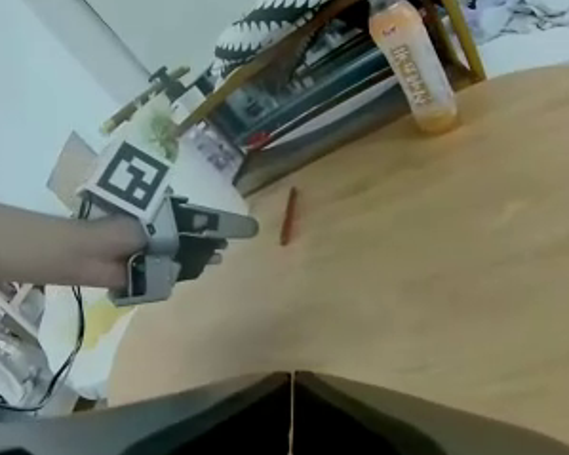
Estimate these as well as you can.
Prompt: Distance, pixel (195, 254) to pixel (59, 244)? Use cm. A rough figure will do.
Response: It's about 14 centimetres.

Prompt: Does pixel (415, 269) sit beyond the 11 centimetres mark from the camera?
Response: Yes

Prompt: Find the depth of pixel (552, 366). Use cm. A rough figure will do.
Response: Roughly 13 centimetres.

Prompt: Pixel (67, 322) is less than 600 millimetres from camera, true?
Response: No

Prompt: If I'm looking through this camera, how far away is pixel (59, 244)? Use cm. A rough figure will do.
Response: Depth: 23 centimetres.

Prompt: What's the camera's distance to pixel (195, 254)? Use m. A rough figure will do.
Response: 0.33 metres or so.

